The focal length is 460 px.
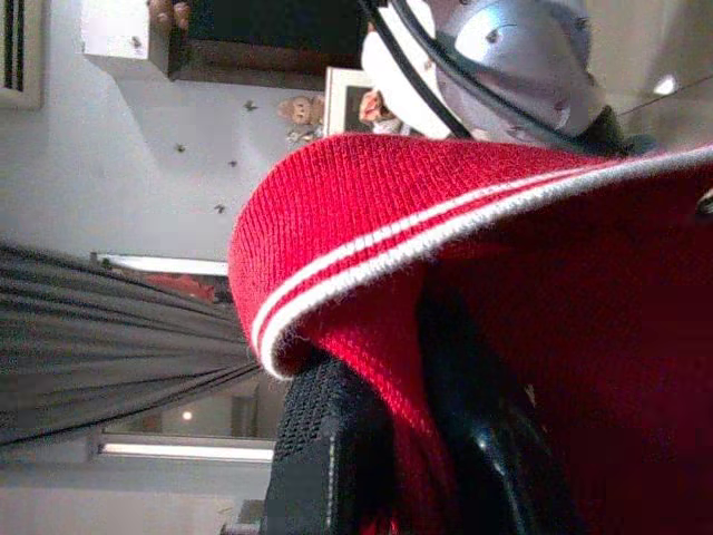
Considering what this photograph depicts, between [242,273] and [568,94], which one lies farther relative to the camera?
[568,94]

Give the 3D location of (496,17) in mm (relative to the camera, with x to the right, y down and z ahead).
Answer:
(63, -116, 206)

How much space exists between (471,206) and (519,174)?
0.012 meters

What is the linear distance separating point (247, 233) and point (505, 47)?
18.6 centimetres

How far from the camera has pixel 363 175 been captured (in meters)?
0.072

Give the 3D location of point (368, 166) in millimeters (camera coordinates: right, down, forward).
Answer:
(1, -17, 74)

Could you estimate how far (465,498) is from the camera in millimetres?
55

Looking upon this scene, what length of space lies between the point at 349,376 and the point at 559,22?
0.719 ft

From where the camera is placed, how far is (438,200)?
0.206 feet

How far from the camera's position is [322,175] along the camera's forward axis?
7.4 centimetres

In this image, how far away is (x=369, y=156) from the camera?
0.251 feet

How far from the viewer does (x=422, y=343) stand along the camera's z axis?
64 mm

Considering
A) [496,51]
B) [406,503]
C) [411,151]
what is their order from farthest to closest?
[496,51], [411,151], [406,503]

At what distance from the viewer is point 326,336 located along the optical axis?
0.198ft

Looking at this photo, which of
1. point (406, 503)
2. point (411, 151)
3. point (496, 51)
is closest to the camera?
point (406, 503)

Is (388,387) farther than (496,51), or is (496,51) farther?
(496,51)

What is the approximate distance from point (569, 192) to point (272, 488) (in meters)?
0.054

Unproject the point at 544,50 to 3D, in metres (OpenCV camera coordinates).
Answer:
(0.086, -0.102, 0.209)

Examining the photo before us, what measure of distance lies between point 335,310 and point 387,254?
0.42 inches

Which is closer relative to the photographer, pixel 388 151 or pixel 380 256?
pixel 380 256

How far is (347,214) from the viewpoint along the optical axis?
0.214ft

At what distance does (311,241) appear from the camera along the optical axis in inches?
2.53

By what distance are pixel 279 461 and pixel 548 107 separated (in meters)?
0.216
